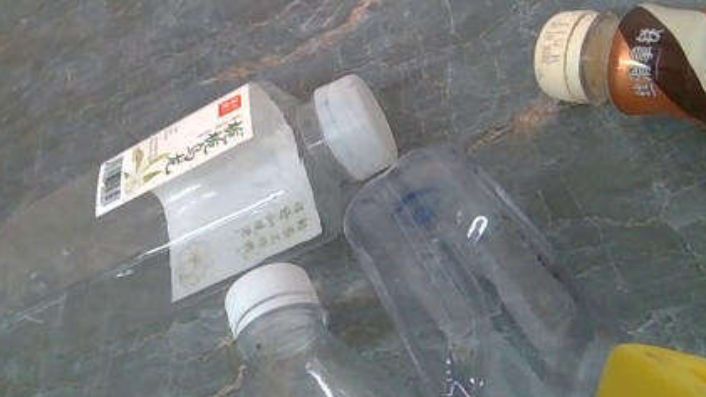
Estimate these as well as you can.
In the image, the sideways direction away from the white label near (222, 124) for the gripper is right.
Seen from the camera, the offset of the white label near (222, 124) from the white cap near (274, 285) is 0.02 metres to the left, 0.05 metres up and 0.05 metres forward.
